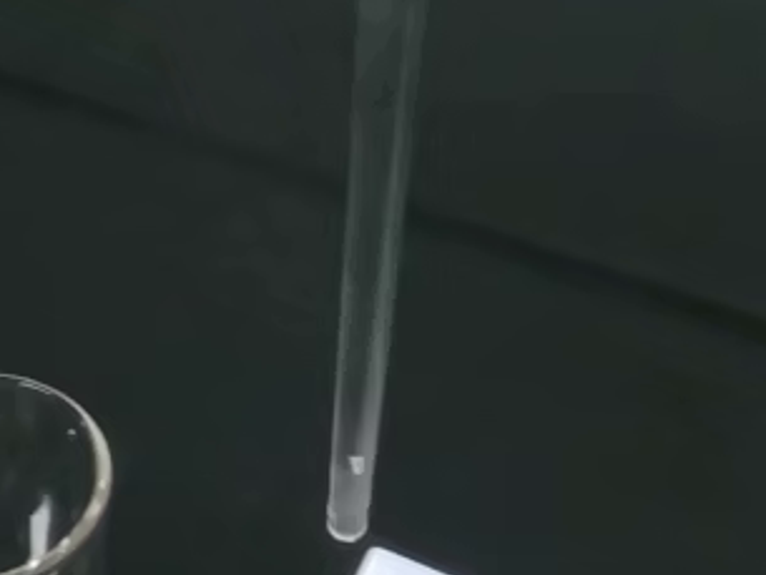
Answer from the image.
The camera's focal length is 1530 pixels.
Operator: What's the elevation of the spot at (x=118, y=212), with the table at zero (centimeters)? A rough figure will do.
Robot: 0 centimetres
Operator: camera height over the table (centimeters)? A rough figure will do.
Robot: 39 centimetres
